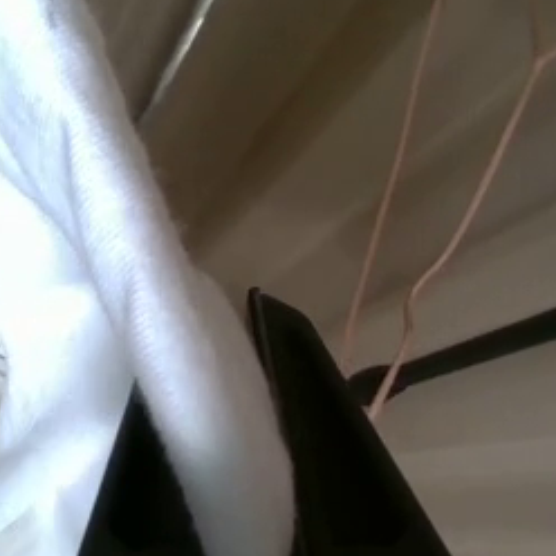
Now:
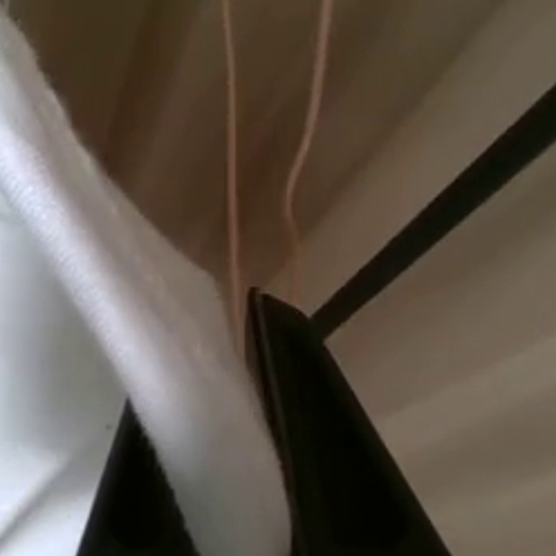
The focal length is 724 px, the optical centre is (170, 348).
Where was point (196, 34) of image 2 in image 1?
[372, 75]
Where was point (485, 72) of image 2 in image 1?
out of view
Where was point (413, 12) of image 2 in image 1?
out of view
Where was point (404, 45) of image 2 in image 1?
out of view
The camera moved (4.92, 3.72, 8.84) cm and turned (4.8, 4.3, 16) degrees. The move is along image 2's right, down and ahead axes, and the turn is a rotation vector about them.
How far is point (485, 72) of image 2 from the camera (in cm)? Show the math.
Match in image 1: out of view, so can't triangulate
Depth by eye ≈ 52.9 cm
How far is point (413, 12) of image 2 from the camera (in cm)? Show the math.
Match in image 1: out of view, so can't triangulate
Depth by eye ≈ 53.3 cm
